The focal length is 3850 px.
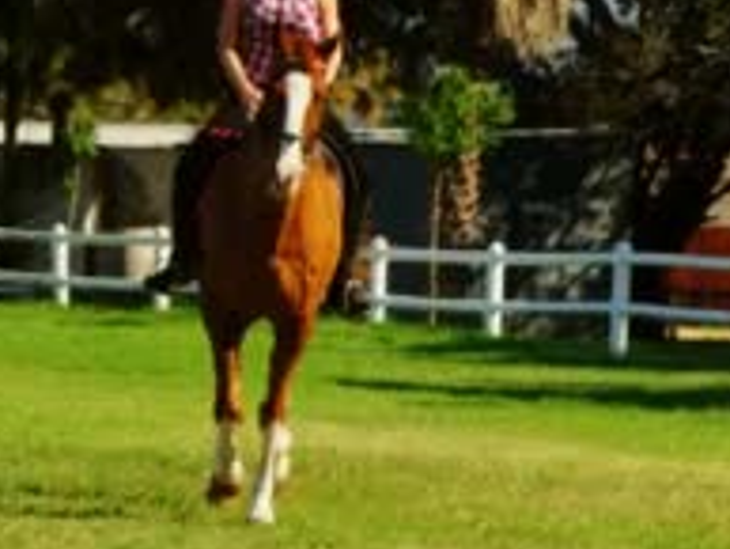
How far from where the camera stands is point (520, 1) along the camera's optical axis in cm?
4601

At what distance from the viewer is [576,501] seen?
62.1 ft

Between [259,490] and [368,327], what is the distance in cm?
2442

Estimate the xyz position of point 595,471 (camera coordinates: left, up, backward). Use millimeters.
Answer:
(-1242, -1061, -20992)

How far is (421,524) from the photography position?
17571 mm

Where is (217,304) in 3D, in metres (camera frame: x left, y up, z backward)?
(0.69, -0.14, -17.95)

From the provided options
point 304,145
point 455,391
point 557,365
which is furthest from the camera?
point 557,365

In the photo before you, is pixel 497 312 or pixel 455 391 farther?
pixel 497 312

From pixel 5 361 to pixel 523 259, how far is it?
28.0 feet

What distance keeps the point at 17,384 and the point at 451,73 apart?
18.8 meters

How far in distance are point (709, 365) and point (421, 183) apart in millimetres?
19533

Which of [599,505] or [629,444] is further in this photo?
[629,444]

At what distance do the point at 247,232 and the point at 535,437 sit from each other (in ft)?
22.4

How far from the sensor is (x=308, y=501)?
18426 mm

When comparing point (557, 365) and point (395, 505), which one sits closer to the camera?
point (395, 505)

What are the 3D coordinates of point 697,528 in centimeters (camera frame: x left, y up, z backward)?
(-151, -115, -1774)

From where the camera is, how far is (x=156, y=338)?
38298 millimetres

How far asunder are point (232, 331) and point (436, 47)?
3277 centimetres

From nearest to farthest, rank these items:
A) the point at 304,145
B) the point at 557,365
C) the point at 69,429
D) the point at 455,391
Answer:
the point at 304,145
the point at 69,429
the point at 455,391
the point at 557,365

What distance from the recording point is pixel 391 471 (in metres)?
20.4

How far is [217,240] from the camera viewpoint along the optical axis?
1786 cm

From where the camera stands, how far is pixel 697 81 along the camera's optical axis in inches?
2229

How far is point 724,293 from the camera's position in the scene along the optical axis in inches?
2319
